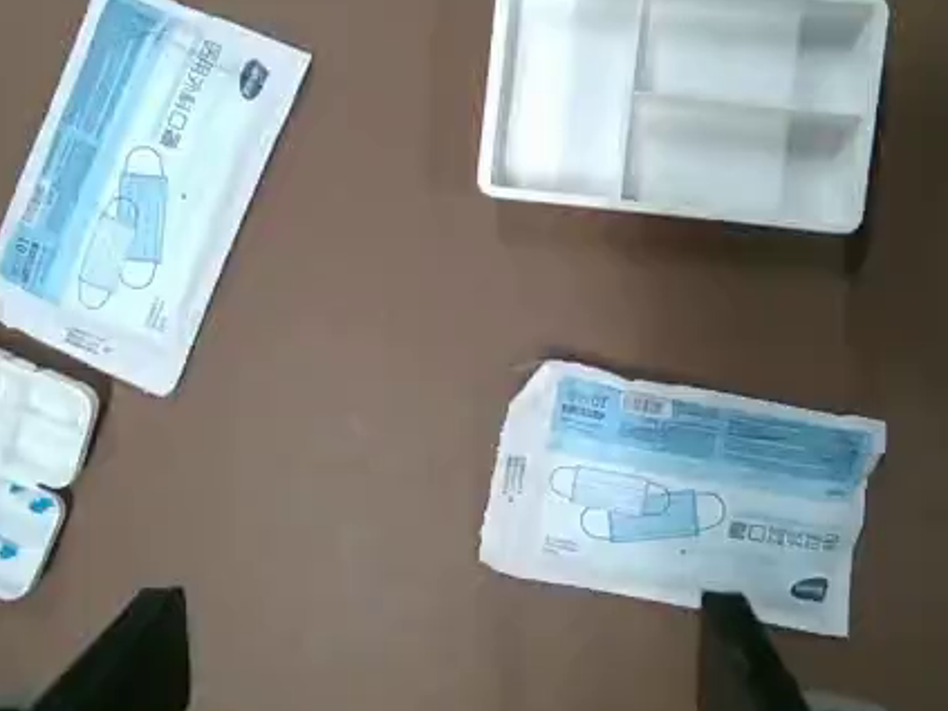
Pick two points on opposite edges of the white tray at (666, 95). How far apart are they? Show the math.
True size: about 23.6 cm
Edge pixels: (490, 75), (876, 116)
Size in the image = sqrt((876 - 490)^2 + (116 - 75)^2) = 388 px
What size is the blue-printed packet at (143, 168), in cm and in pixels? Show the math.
True size: about 23.9 cm
Edge pixels: (67, 353), (206, 17)
Size in the image = sqrt((206 - 67)^2 + (353 - 17)^2) = 364 px
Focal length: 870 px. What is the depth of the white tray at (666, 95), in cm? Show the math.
Depth = focal length * true size / size in the image = 870 * 23.6 / 388 = 52.9 cm
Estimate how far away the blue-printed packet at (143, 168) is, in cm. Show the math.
Depth = focal length * true size / size in the image = 870 * 23.9 / 364 = 57.1 cm
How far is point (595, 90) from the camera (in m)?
0.558
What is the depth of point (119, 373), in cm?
57.5
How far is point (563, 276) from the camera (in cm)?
56.6
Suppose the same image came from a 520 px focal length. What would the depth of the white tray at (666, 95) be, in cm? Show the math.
Depth = focal length * true size / size in the image = 520 * 23.6 / 388 = 31.6 cm
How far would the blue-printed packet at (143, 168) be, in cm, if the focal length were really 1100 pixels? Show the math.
Depth = focal length * true size / size in the image = 1100 * 23.9 / 364 = 72.2 cm
